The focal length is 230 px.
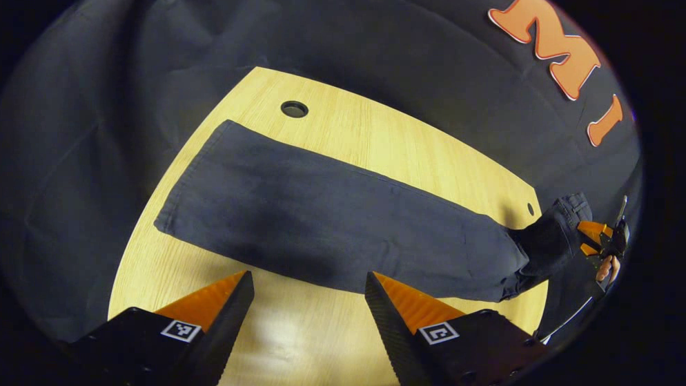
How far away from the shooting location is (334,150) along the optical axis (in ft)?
1.268

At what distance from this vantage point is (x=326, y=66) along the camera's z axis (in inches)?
18.88

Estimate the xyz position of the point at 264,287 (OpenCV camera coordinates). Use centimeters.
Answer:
(-8.9, 12.9, 22.8)

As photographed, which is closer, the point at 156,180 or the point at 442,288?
the point at 442,288

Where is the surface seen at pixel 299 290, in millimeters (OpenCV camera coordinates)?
(-49, 136, 242)

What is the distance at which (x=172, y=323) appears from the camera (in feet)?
0.182

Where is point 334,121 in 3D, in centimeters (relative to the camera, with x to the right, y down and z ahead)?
(-1.5, -16.5, 43.3)

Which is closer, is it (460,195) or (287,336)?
(287,336)

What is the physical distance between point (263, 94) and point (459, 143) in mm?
559

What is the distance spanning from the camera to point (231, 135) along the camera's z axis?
320 millimetres

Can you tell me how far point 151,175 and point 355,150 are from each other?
789 mm

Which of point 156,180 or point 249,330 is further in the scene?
point 156,180

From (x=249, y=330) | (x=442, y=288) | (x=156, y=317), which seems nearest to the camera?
(x=156, y=317)

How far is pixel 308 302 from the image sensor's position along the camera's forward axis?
0.780 feet

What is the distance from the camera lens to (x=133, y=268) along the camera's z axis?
16.2 cm

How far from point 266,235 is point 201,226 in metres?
0.085

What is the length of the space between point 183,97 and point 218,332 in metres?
0.784

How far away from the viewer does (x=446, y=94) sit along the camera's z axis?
0.458 meters

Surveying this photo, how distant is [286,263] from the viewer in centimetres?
25.3

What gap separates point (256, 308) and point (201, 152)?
10.48 inches

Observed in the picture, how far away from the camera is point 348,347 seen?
221mm

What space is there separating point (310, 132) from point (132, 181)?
0.684 metres

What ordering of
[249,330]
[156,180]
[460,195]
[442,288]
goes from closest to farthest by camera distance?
[249,330] < [442,288] < [460,195] < [156,180]
